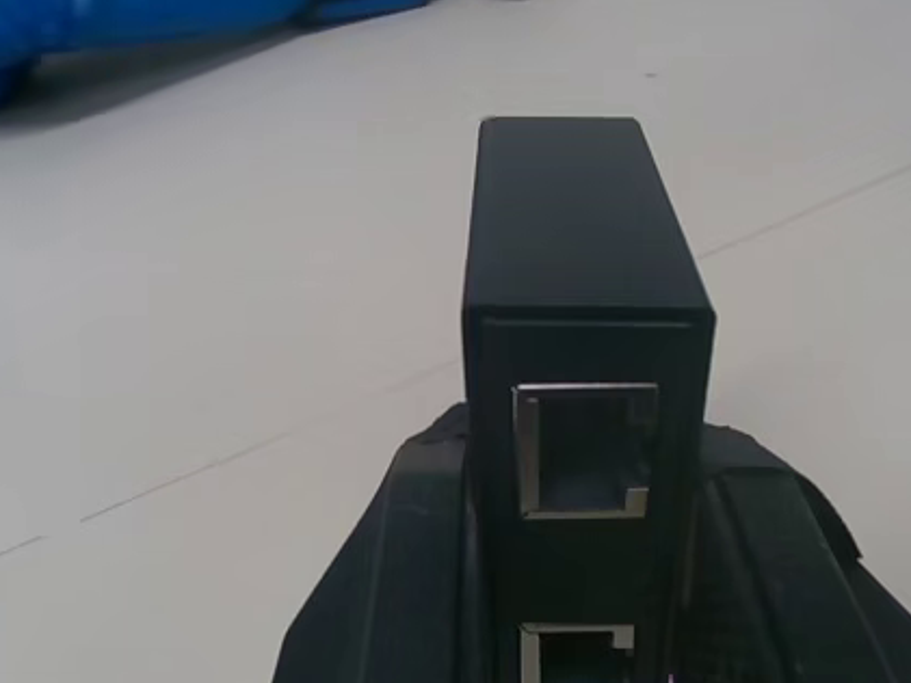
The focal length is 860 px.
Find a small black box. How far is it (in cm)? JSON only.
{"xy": [589, 318], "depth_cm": 6.7}
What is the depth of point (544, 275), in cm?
7.0
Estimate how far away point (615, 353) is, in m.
0.07
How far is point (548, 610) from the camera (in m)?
0.08
